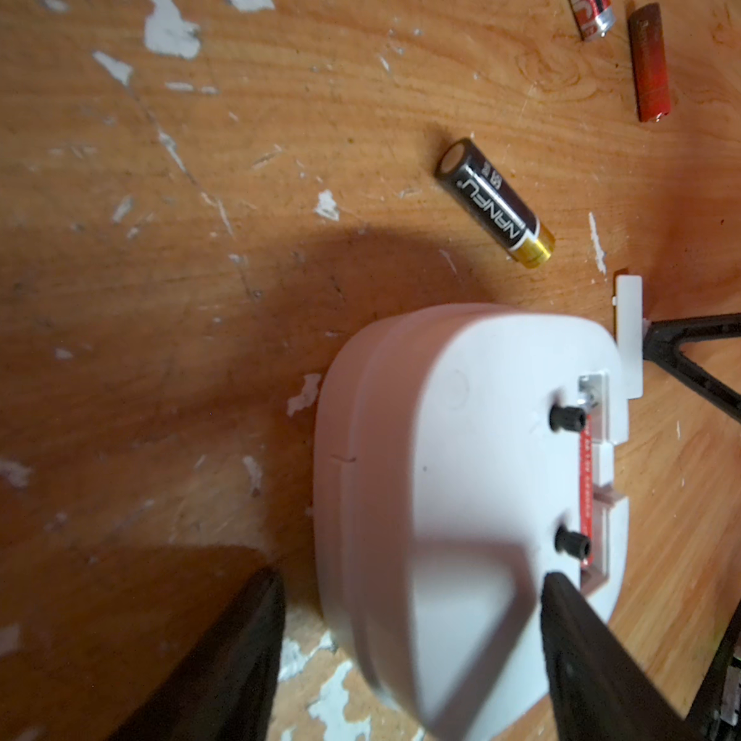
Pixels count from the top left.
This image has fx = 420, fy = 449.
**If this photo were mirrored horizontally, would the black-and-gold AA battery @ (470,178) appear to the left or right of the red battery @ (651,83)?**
right

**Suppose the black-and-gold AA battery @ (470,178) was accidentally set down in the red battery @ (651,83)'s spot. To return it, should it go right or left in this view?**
left

